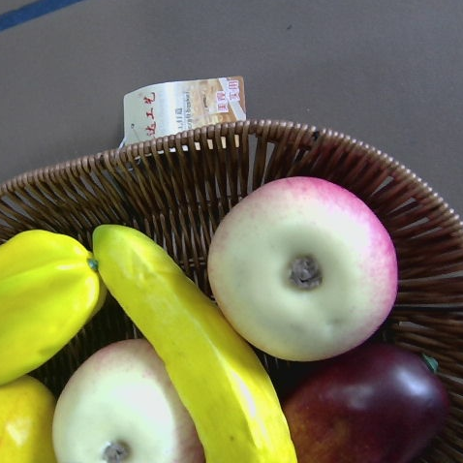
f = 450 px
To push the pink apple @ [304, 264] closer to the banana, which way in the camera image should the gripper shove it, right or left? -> left
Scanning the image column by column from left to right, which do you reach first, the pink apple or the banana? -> the banana
